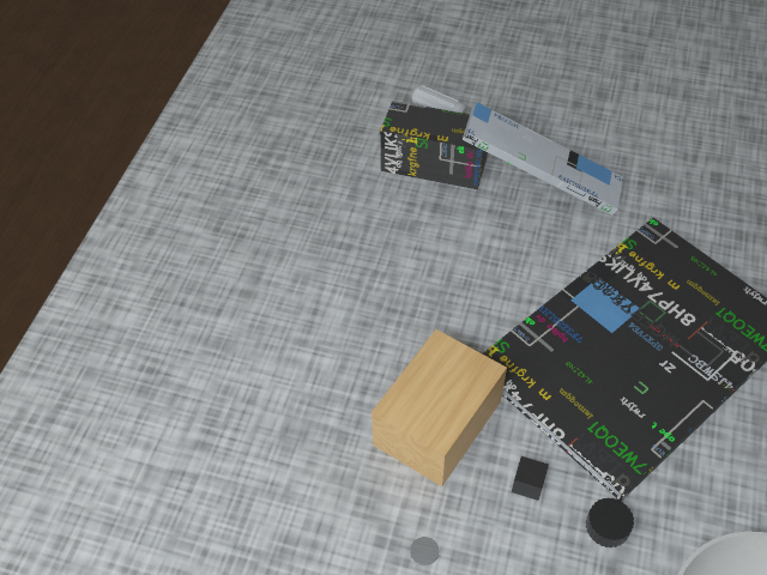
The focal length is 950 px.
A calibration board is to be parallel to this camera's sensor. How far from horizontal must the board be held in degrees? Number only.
37
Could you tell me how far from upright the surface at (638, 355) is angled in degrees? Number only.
90
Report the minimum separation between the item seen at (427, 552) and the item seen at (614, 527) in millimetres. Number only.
115
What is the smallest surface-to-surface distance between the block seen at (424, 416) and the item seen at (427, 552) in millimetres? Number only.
44
